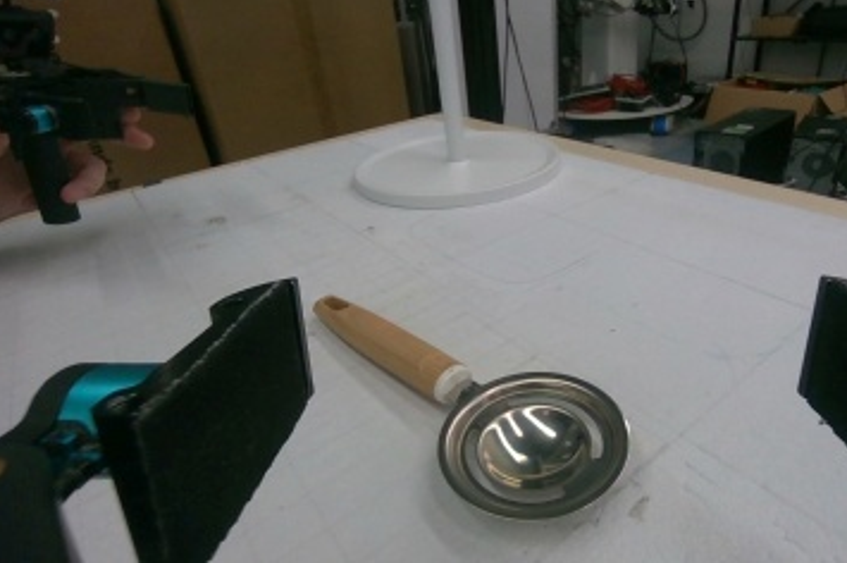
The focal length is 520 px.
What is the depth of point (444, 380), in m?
0.223
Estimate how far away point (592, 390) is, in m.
0.212
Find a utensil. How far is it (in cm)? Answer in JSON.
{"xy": [535, 428], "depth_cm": 20.1}
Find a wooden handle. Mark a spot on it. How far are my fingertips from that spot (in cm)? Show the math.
Where the fingertips would meet: pixel (539, 306), depth: about 11.2 cm
Wooden handle: pixel (433, 373), depth: about 22.6 cm
Ahead = object depth - fingertip depth = 22.6 - 11.2 = 11.4 cm
Right of the fingertips: about -3.7 cm
Down from the fingertips: about 3.6 cm
Straight-line distance = sqrt(ahead^2 + right^2 + down^2) = sqrt(11.4^2 + (-3.7)^2 + 3.6^2) = 12.5 cm
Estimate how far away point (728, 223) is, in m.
0.375
